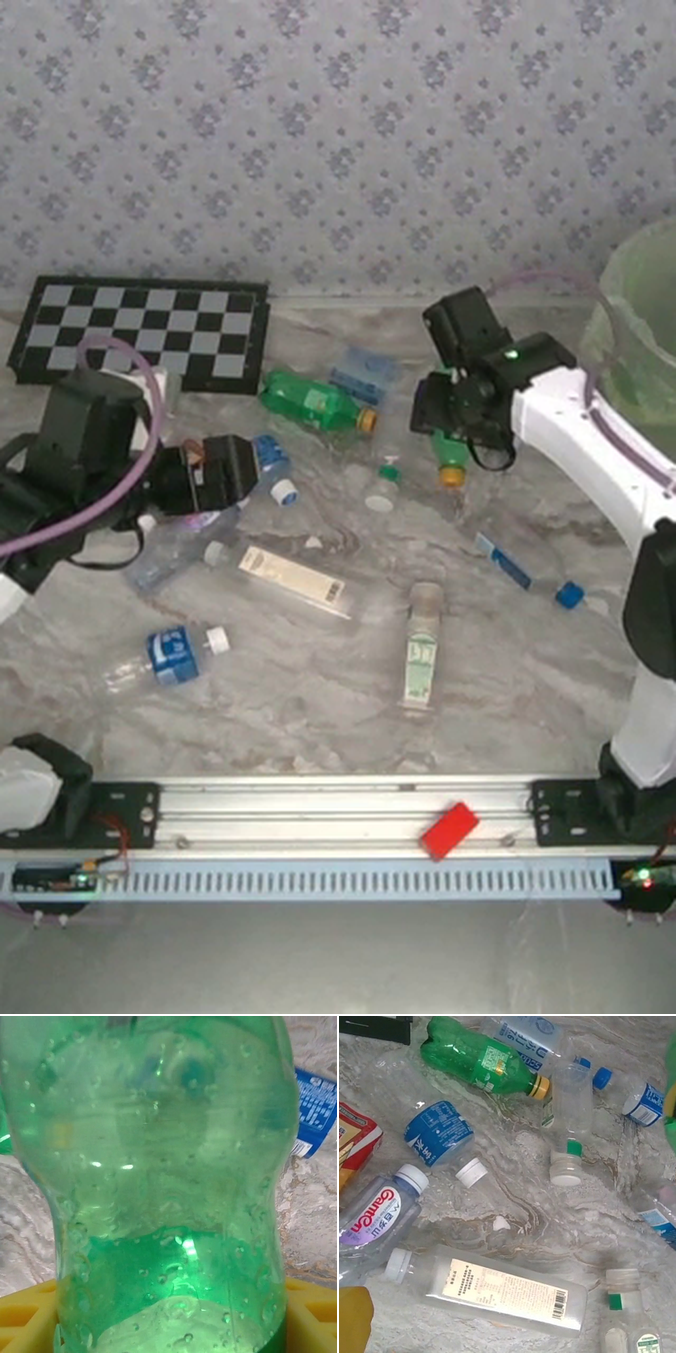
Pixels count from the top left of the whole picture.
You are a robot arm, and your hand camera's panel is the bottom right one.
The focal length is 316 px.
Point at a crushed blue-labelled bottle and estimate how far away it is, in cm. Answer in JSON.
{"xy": [438, 1132], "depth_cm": 31.5}
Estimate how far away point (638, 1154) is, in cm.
50.2
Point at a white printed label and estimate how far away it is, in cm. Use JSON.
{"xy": [503, 1290], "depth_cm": 30.1}
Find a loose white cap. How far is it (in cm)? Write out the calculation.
Pixel: (473, 1172)
Opposite edges: (461, 1182), (482, 1164)
Span in pixels = √((482 − 461)² + (1182 − 1164)²) = 28 px
Physical span ≈ 2.9 cm
Distance = focal length × physical span / span in pixels = 316 × 2.9 / 28 = 32.7 cm
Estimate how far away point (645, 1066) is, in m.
0.571
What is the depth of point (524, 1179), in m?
0.410
